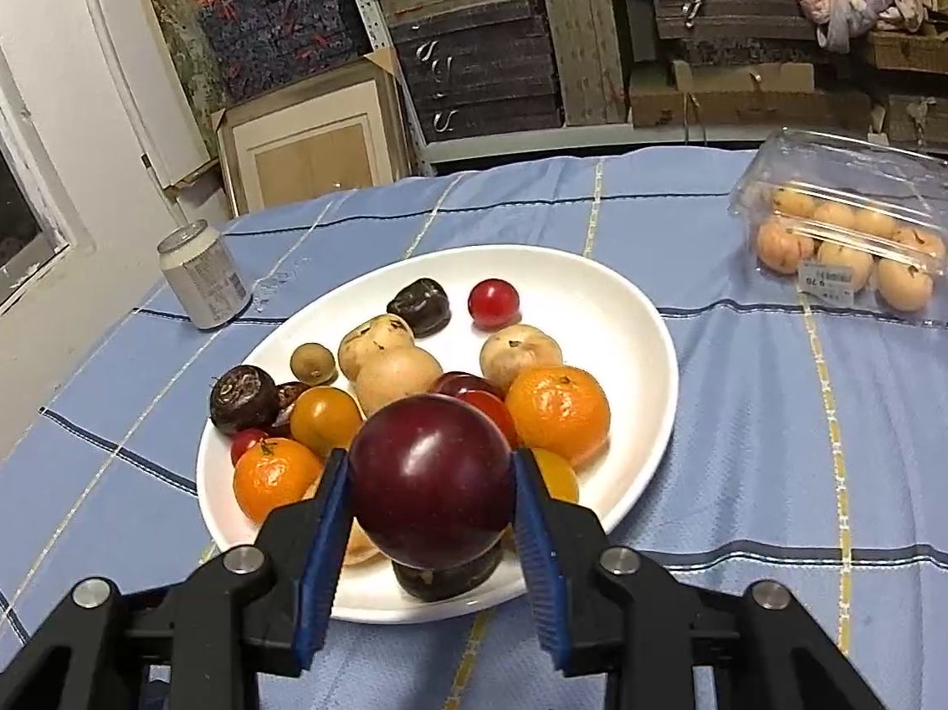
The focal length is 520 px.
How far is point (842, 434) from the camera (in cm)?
18.8
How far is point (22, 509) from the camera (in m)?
0.317
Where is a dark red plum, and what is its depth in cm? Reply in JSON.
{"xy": [432, 478], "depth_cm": 9.9}
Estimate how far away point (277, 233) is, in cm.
59.0
